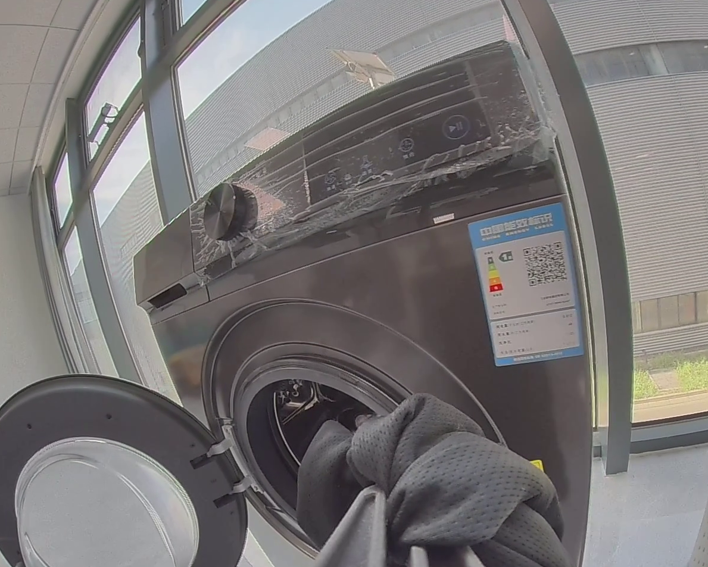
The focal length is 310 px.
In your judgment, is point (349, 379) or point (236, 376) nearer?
point (349, 379)

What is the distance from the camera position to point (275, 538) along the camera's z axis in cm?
46.0

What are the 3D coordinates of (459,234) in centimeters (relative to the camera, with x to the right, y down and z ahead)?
(7.4, -3.5, 21.0)

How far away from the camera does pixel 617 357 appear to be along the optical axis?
0.541m

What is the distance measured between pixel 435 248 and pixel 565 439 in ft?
0.606

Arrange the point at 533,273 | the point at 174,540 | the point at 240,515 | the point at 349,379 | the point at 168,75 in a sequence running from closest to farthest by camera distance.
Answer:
the point at 533,273, the point at 349,379, the point at 174,540, the point at 240,515, the point at 168,75

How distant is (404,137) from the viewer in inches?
8.39

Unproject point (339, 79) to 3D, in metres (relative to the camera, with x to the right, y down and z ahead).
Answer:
(-0.062, -0.706, 0.986)

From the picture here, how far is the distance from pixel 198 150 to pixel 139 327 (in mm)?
1328

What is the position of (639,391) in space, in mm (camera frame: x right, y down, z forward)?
(819, 286, 629)

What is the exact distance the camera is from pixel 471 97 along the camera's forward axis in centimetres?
18.6

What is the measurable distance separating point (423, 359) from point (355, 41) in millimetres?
1149

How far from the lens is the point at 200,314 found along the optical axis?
0.384 m

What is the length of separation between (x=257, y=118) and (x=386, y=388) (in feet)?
4.149

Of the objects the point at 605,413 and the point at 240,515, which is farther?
the point at 605,413

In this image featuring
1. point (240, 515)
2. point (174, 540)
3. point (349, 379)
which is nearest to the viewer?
point (349, 379)

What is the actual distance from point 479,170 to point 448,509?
0.194 meters

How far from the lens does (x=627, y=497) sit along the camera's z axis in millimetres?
466

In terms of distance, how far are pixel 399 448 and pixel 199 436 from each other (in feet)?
1.441

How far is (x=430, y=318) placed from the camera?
23.3 centimetres

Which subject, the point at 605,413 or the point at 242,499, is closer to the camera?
the point at 242,499

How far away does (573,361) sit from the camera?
0.182 meters

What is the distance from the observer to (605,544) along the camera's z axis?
0.384 metres
